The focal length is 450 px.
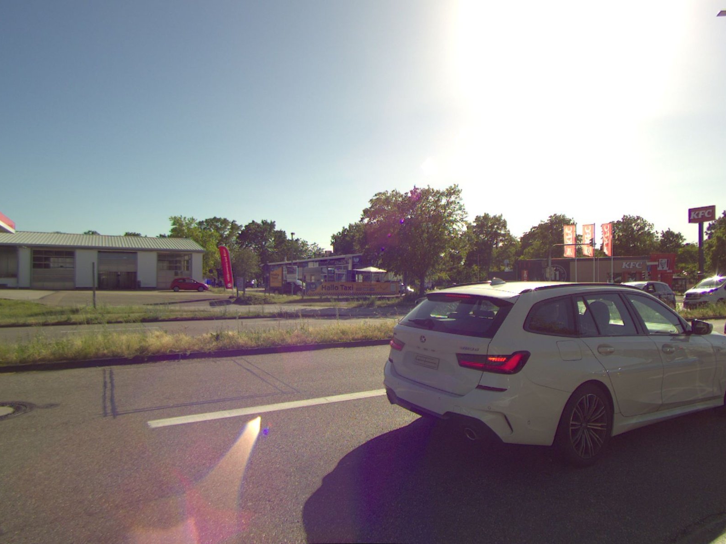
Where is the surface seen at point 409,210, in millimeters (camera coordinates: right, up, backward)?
(3485, 4501, -33731)

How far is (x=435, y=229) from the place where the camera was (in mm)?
33368

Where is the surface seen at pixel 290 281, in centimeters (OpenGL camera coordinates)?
(-575, -70, -3525)

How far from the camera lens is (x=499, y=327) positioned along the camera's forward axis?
345cm

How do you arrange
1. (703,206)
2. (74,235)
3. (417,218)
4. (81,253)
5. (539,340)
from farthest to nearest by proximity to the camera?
(703,206), (74,235), (81,253), (417,218), (539,340)

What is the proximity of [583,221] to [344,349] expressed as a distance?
185 feet

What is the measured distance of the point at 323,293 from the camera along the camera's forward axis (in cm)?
3464

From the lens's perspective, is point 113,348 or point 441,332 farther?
point 113,348

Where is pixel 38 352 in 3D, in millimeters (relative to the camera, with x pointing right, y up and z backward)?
(-5175, -1242, -7101)

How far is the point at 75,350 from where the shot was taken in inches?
289

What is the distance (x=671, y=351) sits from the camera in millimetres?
4332

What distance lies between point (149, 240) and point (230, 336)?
51725mm

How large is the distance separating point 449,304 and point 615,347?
1.48 m

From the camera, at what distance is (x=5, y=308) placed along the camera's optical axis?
2017 cm

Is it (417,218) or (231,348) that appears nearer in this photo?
(231,348)

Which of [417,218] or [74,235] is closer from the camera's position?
[417,218]

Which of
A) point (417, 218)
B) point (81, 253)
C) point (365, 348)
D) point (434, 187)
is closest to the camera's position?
point (365, 348)

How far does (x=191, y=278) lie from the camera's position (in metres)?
54.6

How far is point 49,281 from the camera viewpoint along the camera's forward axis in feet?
155

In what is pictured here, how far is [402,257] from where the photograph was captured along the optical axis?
31522mm

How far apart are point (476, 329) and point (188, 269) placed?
55702mm

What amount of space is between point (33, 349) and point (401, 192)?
29.0 metres

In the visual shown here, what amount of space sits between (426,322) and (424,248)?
27.7 metres
